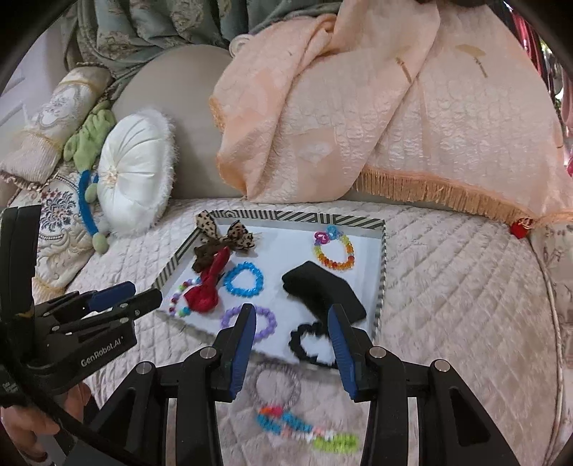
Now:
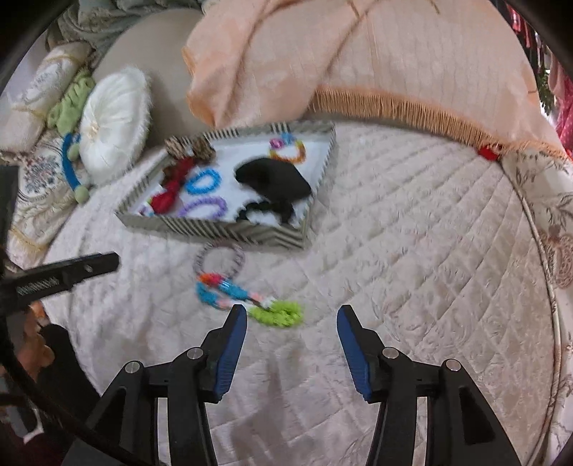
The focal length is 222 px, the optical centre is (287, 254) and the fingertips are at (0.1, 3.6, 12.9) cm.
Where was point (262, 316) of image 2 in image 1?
[324, 446]
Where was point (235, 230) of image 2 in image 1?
[293, 365]
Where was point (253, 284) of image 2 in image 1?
[313, 415]
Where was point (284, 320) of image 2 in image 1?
[342, 449]
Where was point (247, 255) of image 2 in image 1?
[302, 382]
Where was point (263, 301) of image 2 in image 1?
[325, 434]
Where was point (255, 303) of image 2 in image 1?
[318, 436]
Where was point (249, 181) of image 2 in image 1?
[299, 295]
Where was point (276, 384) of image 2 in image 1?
out of view
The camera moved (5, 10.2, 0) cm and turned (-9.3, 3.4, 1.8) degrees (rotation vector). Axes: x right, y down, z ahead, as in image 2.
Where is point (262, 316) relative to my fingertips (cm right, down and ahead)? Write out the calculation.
Same point in image 1: (324, 446)
Lens distortion: too large to triangulate
Depth by eye ≈ 17.6 cm
Right of the camera ≈ -2.1 cm
Down from the camera ≈ 5.1 cm
From the fingertips = (right, down, depth) - fingertips = (-2.1, 5.1, 17.6) - (0.1, 3.6, 12.9) = (-2.2, 1.5, 4.7) cm
Between the fingers? no
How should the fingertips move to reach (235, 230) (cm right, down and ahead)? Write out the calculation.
Same point in image 1: (293, 365)
Lens distortion: too large to triangulate
Depth by eye ≈ 21.8 cm
Right of the camera ≈ -5.3 cm
Down from the camera ≈ -2.4 cm
From the fingertips = (right, down, depth) - fingertips = (-5.3, -2.4, 21.8) - (0.1, 3.6, 12.9) = (-5.4, -6.0, 8.9) cm
Between the fingers? no
